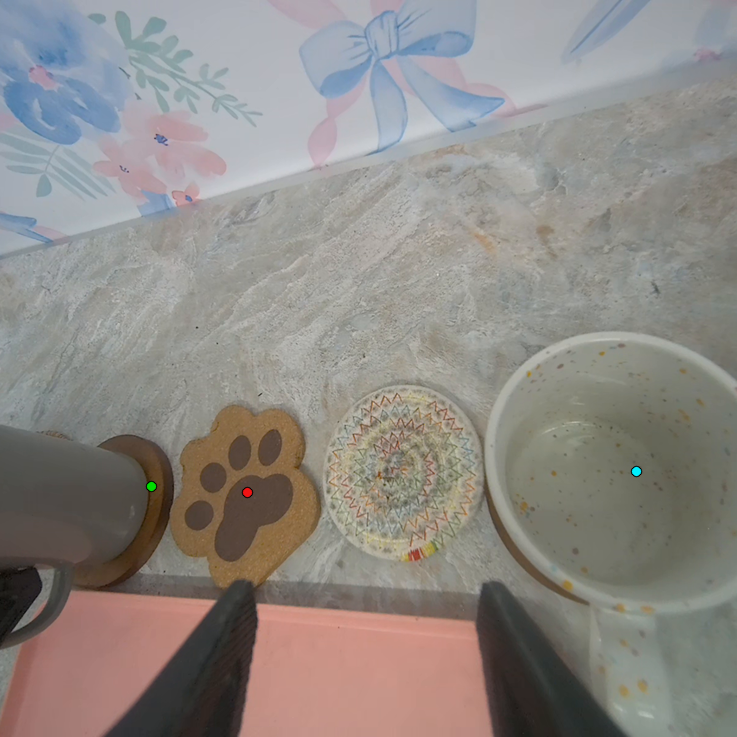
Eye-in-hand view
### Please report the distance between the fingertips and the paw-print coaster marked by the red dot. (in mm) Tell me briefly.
Something like 222 millimeters.

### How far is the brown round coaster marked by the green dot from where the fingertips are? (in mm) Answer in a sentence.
Distance is 282 millimeters.

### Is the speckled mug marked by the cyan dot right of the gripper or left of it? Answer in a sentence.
I'm going with right.

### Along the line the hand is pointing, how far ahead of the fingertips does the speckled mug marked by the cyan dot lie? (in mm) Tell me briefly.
105 millimeters from the fingertips.

